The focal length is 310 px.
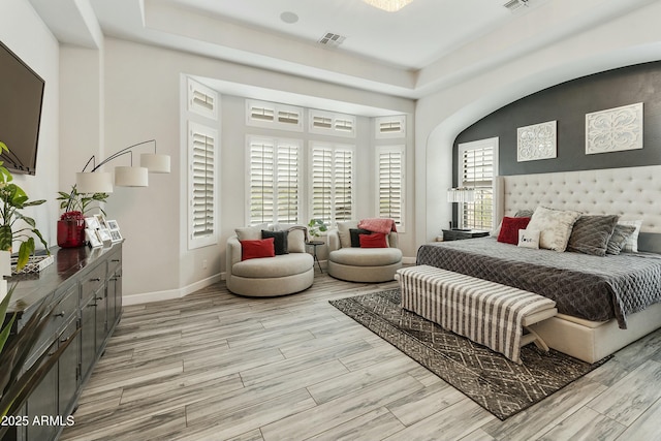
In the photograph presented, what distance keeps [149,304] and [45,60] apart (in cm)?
269

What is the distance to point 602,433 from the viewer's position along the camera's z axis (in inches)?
68.3

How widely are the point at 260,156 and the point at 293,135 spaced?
0.72 m

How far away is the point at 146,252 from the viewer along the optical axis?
3809 mm

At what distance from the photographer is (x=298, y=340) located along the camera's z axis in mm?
2885

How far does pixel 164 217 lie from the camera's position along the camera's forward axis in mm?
3902

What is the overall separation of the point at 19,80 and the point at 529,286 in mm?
4311

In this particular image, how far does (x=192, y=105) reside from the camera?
4180 mm

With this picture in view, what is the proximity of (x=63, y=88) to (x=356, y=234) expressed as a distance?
13.7ft

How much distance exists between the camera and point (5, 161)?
2.07m

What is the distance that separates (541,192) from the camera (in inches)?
181

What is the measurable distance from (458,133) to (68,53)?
5.84 m

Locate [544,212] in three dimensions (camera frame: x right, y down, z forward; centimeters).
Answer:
(271, -10, 396)

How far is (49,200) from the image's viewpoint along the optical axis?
2.98m

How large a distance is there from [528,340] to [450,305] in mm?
644

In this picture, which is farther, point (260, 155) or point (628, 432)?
point (260, 155)

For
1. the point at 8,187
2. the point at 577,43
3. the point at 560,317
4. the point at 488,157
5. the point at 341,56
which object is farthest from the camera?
the point at 488,157

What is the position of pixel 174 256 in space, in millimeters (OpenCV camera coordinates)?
(-1992, 460, 3982)

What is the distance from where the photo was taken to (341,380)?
2246mm

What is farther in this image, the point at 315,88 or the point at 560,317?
the point at 315,88

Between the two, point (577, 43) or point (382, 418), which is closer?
point (382, 418)

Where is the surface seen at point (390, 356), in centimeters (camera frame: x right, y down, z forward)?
(50, 112, 258)

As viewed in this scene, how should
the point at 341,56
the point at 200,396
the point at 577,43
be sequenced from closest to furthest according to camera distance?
1. the point at 200,396
2. the point at 577,43
3. the point at 341,56
